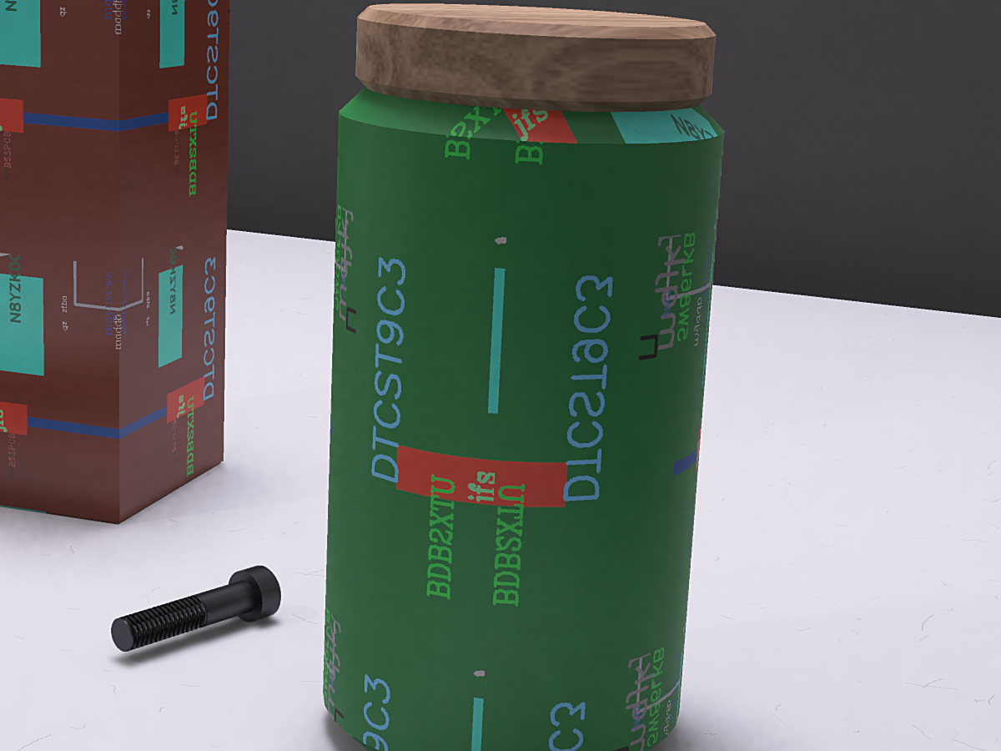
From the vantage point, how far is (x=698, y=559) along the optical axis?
1.617 feet

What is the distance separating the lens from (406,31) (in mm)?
328

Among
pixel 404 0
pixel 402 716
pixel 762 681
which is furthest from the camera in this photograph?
pixel 404 0

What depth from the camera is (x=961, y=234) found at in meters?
0.888

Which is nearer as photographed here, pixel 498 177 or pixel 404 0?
pixel 498 177

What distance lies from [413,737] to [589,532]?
0.053 metres

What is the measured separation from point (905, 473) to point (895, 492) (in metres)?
0.023

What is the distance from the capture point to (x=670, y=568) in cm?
35.6

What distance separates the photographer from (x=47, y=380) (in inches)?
19.41

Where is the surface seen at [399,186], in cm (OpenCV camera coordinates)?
(-1.8, -3.4, 33.0)

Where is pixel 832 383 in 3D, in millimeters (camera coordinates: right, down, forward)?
(126, 3, 696)

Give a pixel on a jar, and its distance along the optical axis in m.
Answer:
[517,376], 0.330 m

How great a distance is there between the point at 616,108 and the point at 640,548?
8.3 cm

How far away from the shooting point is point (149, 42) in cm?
48.1

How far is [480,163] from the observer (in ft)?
1.056

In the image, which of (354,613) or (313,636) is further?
(313,636)

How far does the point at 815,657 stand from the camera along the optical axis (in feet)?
1.410

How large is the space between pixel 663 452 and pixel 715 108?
1.951 ft
